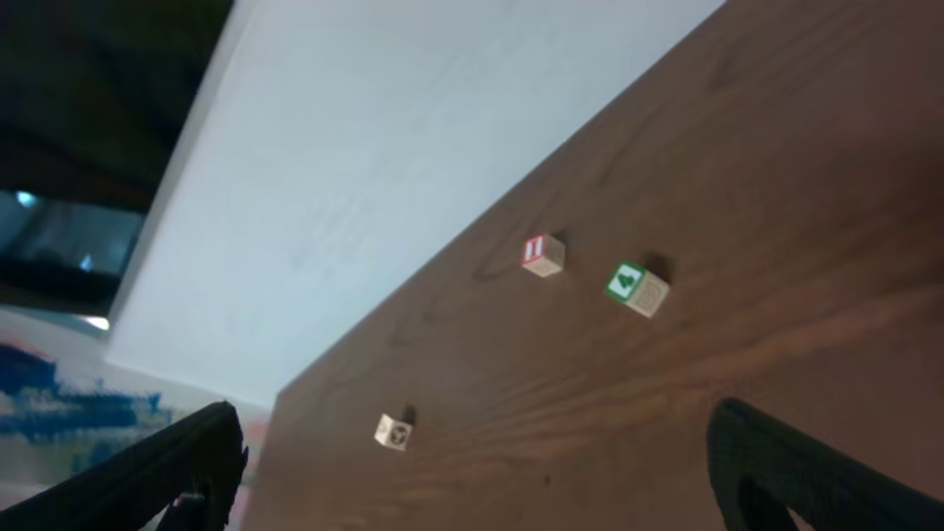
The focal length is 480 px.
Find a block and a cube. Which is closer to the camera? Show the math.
Block: pixel (637, 288), depth ≈ 35.3 cm
Cube: pixel (394, 429), depth ≈ 55.6 cm
Comparison: 35.3 < 55.6
Closer: block
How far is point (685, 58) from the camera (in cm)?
46.3
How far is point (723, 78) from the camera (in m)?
0.412
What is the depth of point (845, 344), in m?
0.258
